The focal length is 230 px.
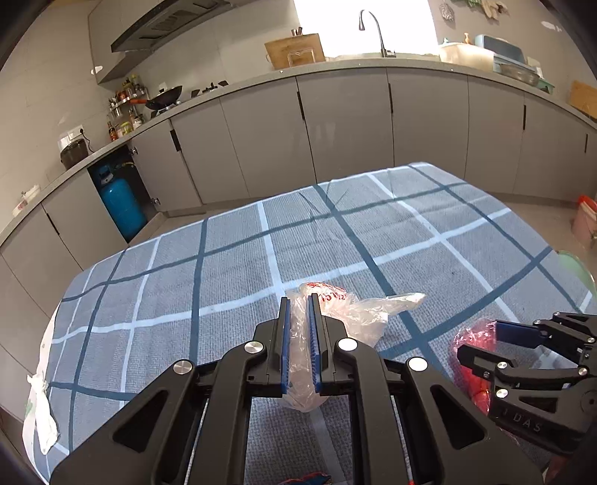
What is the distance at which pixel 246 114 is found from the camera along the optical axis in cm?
104.6

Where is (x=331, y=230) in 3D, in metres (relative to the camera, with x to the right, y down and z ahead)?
(0.046, -0.019, 0.301)

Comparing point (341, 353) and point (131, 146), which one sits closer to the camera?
point (341, 353)

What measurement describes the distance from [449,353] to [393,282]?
0.314ft

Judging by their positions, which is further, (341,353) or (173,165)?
(173,165)

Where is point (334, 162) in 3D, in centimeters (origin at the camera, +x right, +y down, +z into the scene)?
(20.3, -43.2, 113.7)

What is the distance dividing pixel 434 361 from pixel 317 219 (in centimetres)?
23.6

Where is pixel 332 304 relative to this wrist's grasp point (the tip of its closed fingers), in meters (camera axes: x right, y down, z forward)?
(0.022, 0.001, 0.003)

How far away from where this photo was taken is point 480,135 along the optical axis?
79.8 cm

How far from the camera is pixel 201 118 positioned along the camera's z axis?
1.10 metres

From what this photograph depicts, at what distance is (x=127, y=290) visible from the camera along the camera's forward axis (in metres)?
0.29

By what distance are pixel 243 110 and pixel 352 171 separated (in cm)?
66.4

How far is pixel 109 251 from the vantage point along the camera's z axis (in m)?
1.15

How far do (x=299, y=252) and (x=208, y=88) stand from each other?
1455 millimetres

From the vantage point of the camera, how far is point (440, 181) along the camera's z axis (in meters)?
0.36

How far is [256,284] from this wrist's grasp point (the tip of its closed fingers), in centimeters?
13.3

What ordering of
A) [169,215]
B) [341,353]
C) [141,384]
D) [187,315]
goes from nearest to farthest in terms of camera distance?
[341,353] < [141,384] < [187,315] < [169,215]

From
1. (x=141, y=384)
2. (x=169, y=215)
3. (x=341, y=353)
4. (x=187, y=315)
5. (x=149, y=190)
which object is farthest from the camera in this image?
(x=169, y=215)

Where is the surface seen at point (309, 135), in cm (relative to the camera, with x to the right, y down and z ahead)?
(6.6, -55.3, 106.9)

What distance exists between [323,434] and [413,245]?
0.23 meters

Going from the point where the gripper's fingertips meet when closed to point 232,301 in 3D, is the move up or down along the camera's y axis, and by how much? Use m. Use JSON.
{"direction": "down", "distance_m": 0.028}

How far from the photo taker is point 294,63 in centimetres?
114.0

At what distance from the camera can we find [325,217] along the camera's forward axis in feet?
1.07

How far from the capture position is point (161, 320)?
0.783 ft

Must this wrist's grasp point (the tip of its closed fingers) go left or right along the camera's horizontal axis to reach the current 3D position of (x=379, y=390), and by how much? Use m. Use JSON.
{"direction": "right", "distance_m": 0.023}

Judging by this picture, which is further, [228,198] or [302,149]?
[228,198]

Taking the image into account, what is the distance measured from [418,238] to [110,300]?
0.47 metres
